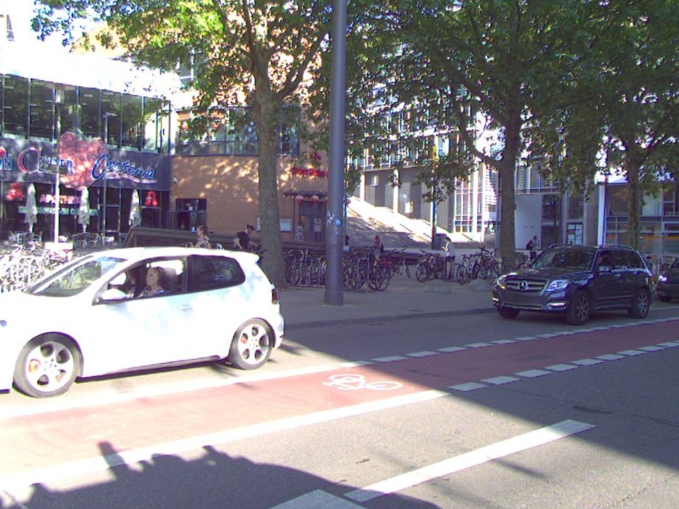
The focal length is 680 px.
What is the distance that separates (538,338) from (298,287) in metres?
8.81

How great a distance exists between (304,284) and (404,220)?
54.2 meters

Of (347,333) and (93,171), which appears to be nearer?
(347,333)

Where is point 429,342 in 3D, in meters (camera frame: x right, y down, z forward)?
(1.36, 1.31, 10.78)

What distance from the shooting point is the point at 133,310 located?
23.4ft

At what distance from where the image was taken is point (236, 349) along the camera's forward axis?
819cm

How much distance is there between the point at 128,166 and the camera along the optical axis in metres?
43.4

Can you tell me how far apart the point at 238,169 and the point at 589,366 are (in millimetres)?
37476

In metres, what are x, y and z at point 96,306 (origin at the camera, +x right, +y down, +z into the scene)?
(-2.53, 0.52, 6.87)

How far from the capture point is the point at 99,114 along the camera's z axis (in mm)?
41823

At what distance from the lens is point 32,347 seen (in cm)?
634

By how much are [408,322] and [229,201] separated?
32.7 m

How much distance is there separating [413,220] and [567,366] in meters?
66.5

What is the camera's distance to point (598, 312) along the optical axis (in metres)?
16.4

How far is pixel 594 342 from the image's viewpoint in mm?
11319

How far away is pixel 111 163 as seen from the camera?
42.5m

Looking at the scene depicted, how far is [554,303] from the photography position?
14.1m

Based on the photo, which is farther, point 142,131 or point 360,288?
point 142,131

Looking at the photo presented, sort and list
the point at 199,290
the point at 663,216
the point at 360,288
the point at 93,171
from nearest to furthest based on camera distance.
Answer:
1. the point at 199,290
2. the point at 360,288
3. the point at 93,171
4. the point at 663,216

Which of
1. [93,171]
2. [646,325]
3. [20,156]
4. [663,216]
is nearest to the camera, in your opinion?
[646,325]

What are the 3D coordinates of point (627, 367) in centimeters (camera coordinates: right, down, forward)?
(360, 137, 905)

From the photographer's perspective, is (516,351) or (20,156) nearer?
(516,351)

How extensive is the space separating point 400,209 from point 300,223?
37746mm
